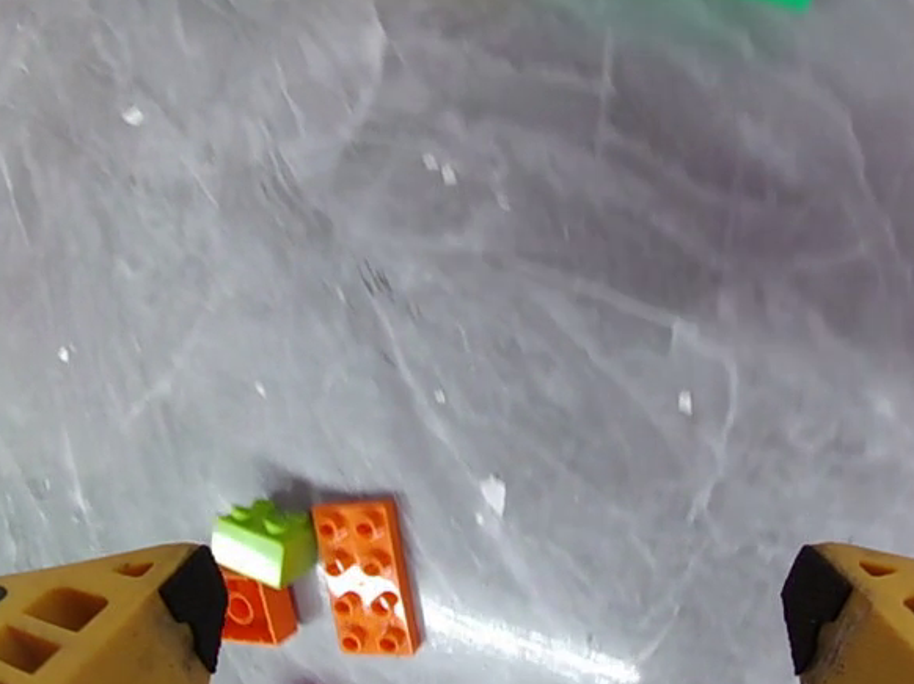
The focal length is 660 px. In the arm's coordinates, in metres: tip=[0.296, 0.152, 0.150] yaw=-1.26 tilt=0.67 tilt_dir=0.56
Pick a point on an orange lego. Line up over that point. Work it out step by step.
Orange lego: pixel (357, 535)
Going straight down, the gripper lands at: (582, 467)
Error right in the picture ≈ -0.083 m
Error up in the picture ≈ -0.028 m
Picture right, in the arm's axes = (cos(yaw), sin(yaw)) = (cos(-1.26), sin(-1.26)) = (0.306, -0.952)
Picture up, in the arm's axes = (-sin(yaw), cos(yaw)) = (0.952, 0.306)
Move = error right * picture right + error up * picture up = -0.083 * (0.306, -0.952) + (-0.028) * (0.952, 0.306) = (-0.052, 0.070) m
Target = tip + move = (0.296, 0.152) + (-0.052, 0.070) = (0.244, 0.222) m
Length of the move = sqrt((-0.052)^2 + 0.070^2) = 0.087 m
Lined up to begin with (within 0.02 m)? 0.087 >= 0.02, so no
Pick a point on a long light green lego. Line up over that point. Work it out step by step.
Long light green lego: pixel (261, 542)
Going straight down, the gripper lands at: (582, 467)
Error right in the picture ≈ -0.113 m
Error up in the picture ≈ -0.030 m
Picture right, in the arm's axes = (cos(yaw), sin(yaw)) = (cos(-1.26), sin(-1.26)) = (0.306, -0.952)
Picture up, in the arm's axes = (-sin(yaw), cos(yaw)) = (0.952, 0.306)
Move = error right * picture right + error up * picture up = -0.113 * (0.306, -0.952) + (-0.030) * (0.952, 0.306) = (-0.063, 0.098) m
Target = tip + move = (0.296, 0.152) + (-0.063, 0.098) = (0.233, 0.250) m
Length of the move = sqrt((-0.063)^2 + 0.098^2) = 0.117 m
Lined up to begin with (within 0.02 m)? 0.117 >= 0.02, so no
